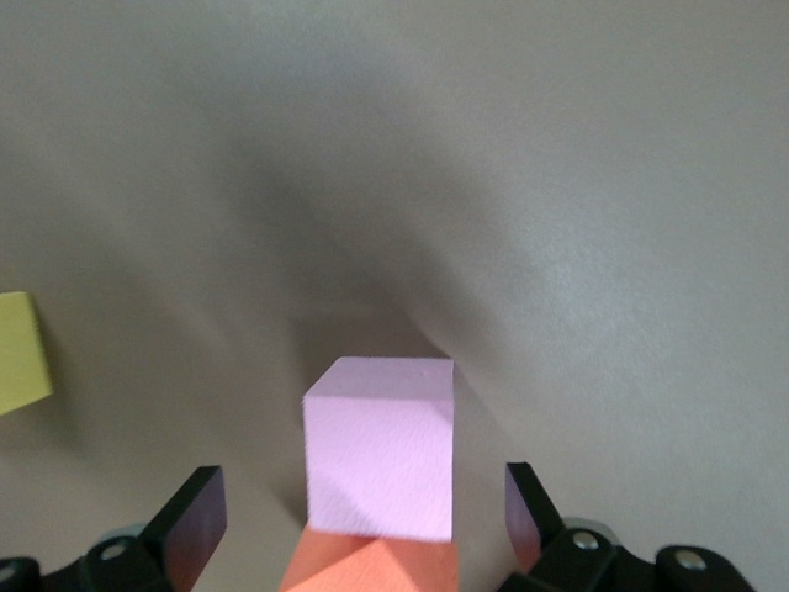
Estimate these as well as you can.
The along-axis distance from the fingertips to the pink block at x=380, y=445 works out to 1 inch.
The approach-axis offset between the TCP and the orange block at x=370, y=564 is 1 inch.
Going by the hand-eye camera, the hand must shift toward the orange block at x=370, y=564 down.
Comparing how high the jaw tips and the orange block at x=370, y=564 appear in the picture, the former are higher.
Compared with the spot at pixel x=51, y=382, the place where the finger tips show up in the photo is lower.
